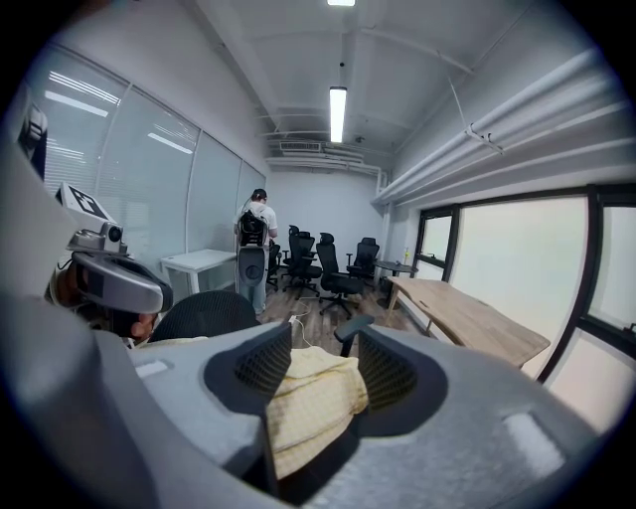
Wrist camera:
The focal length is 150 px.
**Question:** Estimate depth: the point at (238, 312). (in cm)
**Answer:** 24.9 centimeters

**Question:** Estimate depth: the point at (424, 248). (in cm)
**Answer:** 263.9 centimeters

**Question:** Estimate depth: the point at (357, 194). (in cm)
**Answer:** 377.7 centimeters

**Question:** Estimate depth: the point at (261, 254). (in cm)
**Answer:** 181.8 centimeters

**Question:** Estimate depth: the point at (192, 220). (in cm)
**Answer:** 175.4 centimeters

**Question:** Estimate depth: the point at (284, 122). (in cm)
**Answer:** 282.1 centimeters

